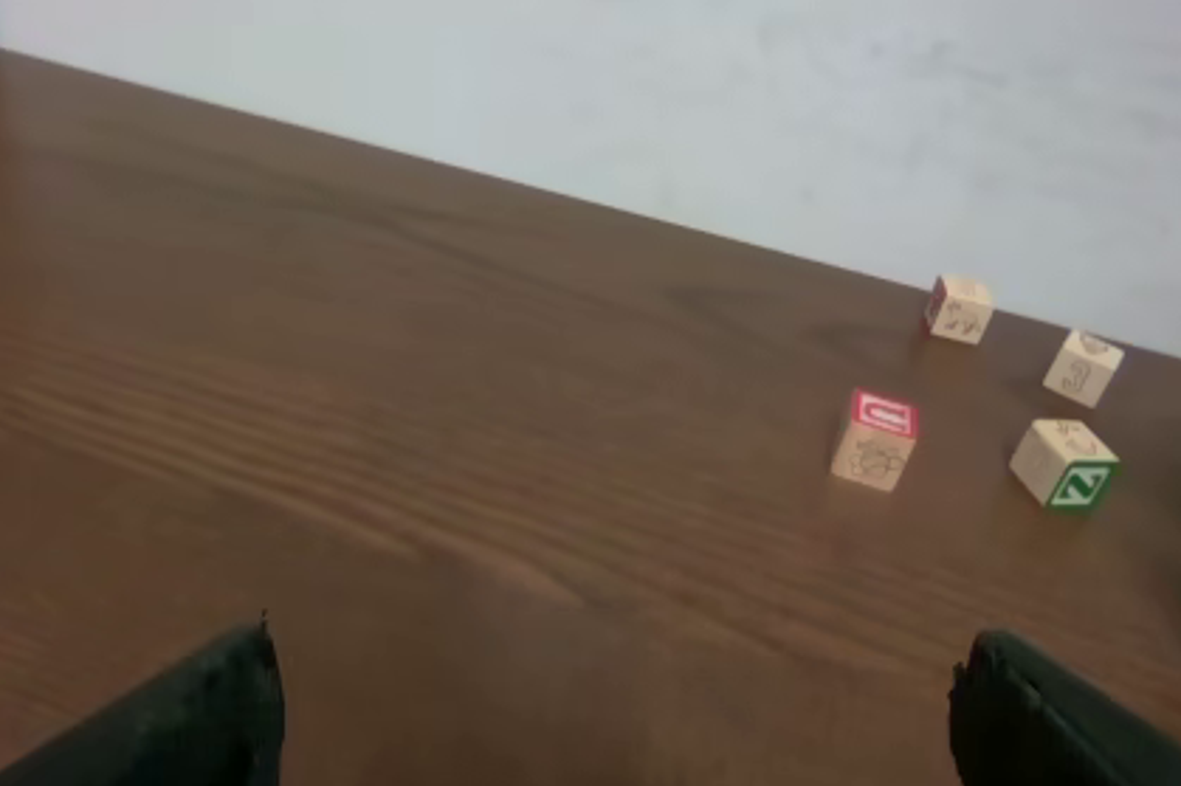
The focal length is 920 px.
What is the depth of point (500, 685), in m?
0.291
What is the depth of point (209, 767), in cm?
8.0
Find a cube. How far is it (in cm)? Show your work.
Pixel: (1061, 463)
Opposite edges: (1030, 430), (1099, 500)
Span in the image = sqrt((1099 - 1030)^2 + (500 - 430)^2) = 98 px
Real span ≈ 4.7 cm
Distance = focal length * real span / span in the image = 920 * 4.7 / 98 = 44.1 cm
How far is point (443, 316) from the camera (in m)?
0.468
